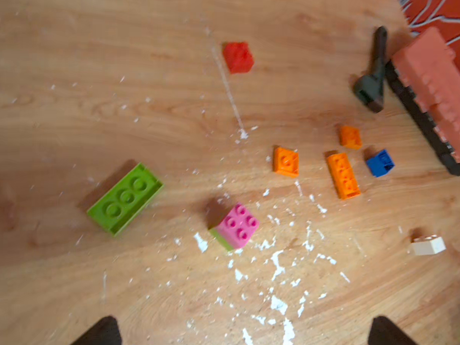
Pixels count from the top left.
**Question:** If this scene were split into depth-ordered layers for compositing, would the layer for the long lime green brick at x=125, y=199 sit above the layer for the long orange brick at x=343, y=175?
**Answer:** Yes

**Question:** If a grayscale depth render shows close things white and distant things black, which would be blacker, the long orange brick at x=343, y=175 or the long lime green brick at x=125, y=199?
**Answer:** The long orange brick

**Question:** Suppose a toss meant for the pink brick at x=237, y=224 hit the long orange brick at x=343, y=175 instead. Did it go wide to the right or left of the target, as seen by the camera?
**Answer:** Right

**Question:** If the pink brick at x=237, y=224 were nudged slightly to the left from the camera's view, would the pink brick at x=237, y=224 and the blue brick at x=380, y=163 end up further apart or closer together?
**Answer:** Further apart

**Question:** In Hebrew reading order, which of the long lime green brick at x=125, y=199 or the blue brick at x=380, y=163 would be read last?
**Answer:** The long lime green brick

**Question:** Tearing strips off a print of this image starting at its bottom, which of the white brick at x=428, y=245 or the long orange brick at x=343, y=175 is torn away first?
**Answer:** The white brick

